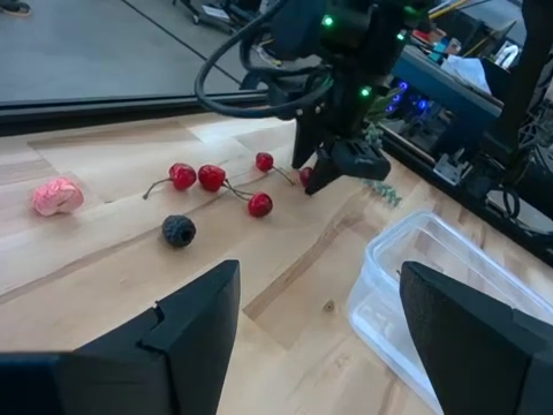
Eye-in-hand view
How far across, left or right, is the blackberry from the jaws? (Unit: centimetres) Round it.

9cm left

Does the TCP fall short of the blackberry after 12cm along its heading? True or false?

true

